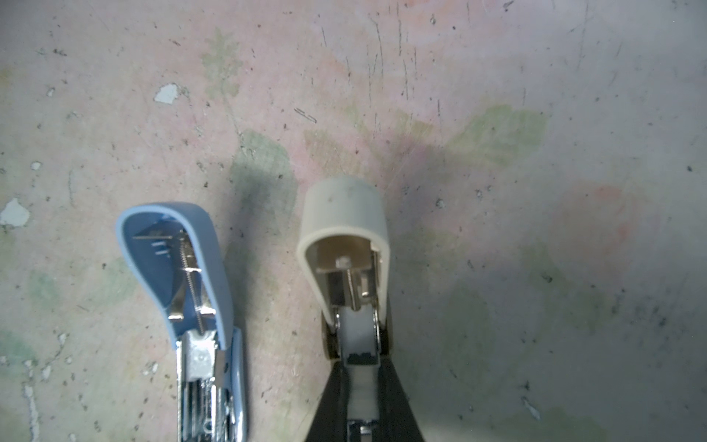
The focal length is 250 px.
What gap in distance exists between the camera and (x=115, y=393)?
119 millimetres

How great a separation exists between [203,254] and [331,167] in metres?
0.07

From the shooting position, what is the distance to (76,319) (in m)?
0.12

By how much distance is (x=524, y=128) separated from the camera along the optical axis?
124mm

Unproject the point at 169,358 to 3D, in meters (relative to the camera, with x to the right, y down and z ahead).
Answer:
(-0.092, 0.058, 0.120)

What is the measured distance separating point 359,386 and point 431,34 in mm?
155

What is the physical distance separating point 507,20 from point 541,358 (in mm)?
158

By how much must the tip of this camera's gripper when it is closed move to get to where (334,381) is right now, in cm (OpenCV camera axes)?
(-0.7, -0.4, -1.3)

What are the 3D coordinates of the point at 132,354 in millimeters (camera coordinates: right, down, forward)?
(-110, 56, 120)

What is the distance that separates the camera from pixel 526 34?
4.99 inches

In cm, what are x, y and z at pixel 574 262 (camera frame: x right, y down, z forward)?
(10.4, 1.4, 12.1)

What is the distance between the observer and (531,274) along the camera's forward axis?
121mm

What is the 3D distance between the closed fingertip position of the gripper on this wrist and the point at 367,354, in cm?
0.8

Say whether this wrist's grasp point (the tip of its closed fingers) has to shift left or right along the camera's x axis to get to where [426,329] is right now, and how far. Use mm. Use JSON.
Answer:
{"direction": "right", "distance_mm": 33}

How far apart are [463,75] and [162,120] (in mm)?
154

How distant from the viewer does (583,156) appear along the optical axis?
0.12 m

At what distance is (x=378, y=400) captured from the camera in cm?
8.1

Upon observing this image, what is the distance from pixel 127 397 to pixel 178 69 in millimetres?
153

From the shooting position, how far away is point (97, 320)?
0.12 m

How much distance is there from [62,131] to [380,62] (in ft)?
0.54

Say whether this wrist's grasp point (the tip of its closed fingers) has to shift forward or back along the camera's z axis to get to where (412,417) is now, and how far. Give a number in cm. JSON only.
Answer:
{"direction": "back", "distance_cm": 2.8}

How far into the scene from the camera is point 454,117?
0.409 feet
